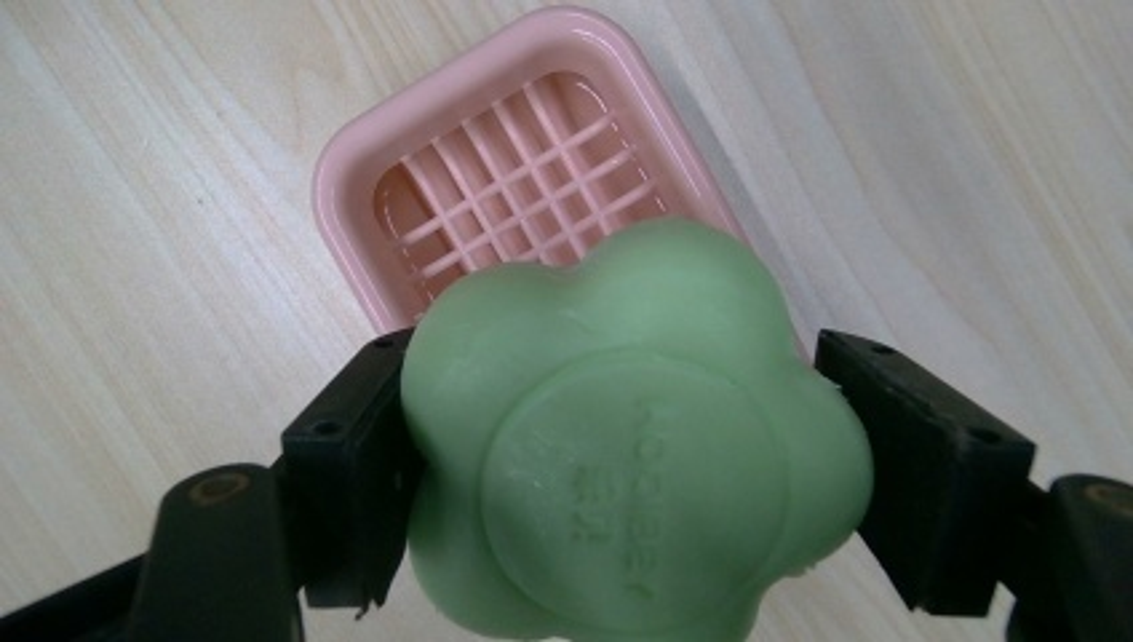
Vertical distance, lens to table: 16.7 centimetres
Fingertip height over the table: 5.5 centimetres
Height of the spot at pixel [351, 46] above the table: 0.0 centimetres
